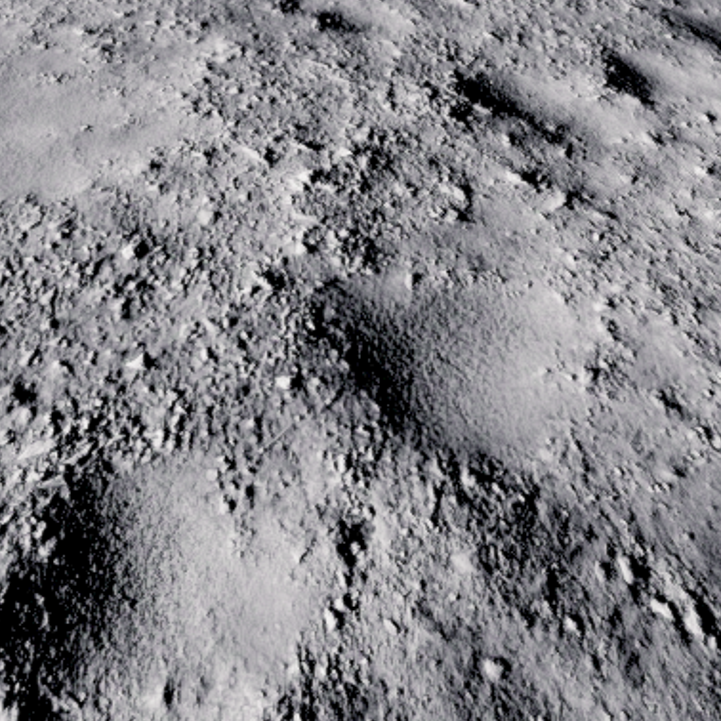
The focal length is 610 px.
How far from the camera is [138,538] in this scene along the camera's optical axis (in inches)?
69.9

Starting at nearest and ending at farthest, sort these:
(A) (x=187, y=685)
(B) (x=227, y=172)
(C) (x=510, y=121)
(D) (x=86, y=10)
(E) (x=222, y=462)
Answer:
(A) (x=187, y=685)
(E) (x=222, y=462)
(B) (x=227, y=172)
(C) (x=510, y=121)
(D) (x=86, y=10)

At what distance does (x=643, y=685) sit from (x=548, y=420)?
2.76 ft

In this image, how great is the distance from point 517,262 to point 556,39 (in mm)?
2510

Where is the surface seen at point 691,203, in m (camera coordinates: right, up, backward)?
(1.67, 0.79, -2.92)

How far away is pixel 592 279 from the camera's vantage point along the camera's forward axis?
253cm

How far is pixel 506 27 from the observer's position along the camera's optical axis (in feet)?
14.1

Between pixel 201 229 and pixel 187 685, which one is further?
pixel 201 229

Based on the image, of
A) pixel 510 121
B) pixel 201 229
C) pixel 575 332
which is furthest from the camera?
pixel 510 121

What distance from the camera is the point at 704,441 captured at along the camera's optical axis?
197 cm

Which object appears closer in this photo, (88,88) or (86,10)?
(88,88)

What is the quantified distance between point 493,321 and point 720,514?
40.9 inches

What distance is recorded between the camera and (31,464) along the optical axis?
1.94 metres

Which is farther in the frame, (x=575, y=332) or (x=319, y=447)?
(x=575, y=332)

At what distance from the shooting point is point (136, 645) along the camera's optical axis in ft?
5.20

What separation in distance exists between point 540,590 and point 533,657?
7.1 inches

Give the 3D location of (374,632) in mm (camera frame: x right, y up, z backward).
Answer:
(45, -712, -1586)

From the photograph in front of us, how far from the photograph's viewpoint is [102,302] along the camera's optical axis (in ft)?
7.90

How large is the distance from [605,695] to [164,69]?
3.78m

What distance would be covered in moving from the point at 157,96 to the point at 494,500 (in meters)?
2.91

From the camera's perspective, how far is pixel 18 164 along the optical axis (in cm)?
301

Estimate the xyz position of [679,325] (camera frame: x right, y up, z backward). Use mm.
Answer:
(1297, 142, -2344)

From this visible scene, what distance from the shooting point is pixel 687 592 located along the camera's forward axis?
5.35 ft
